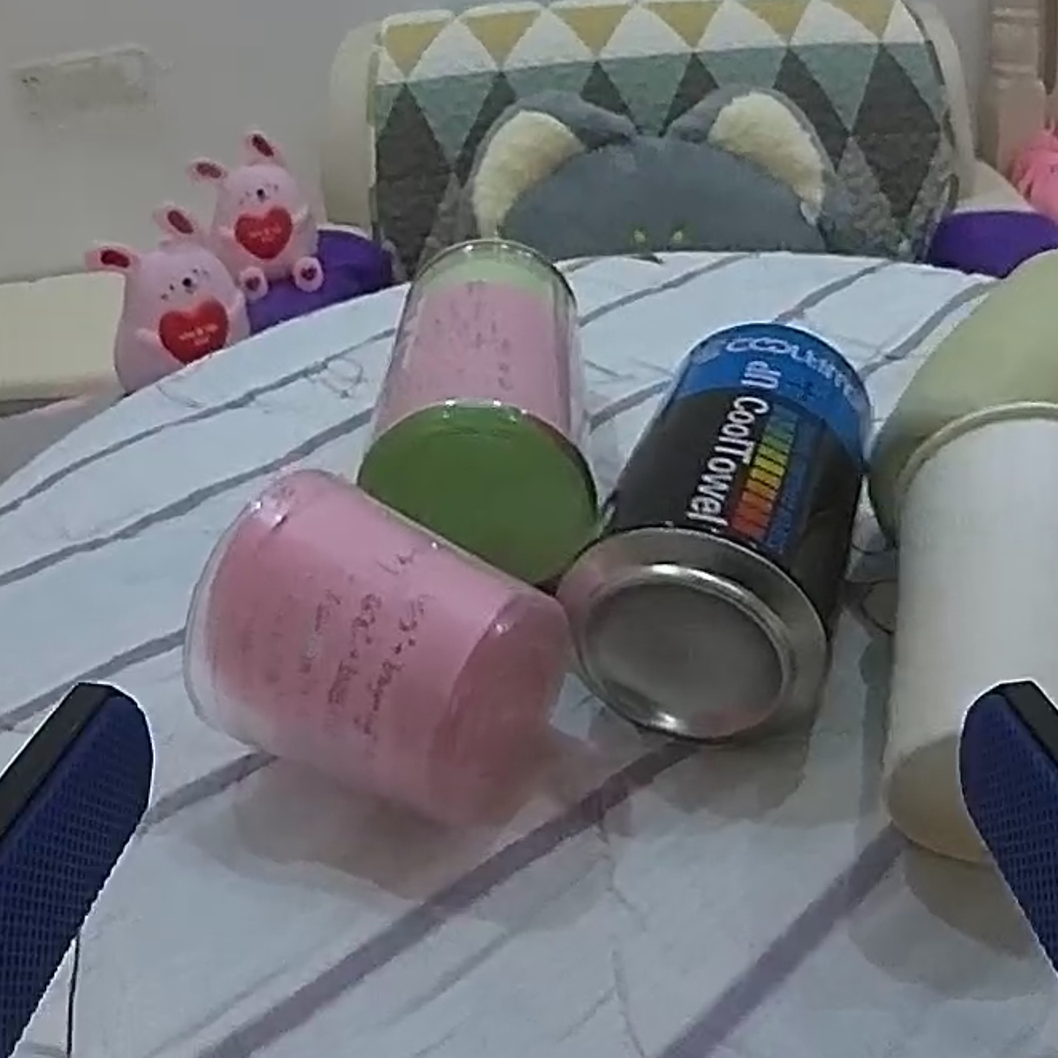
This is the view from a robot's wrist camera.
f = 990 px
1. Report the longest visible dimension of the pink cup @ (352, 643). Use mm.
85
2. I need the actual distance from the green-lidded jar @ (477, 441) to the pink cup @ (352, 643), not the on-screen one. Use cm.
7.9
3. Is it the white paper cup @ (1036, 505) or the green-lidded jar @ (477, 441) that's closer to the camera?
white paper cup
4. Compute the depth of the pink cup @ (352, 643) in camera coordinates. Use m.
0.196
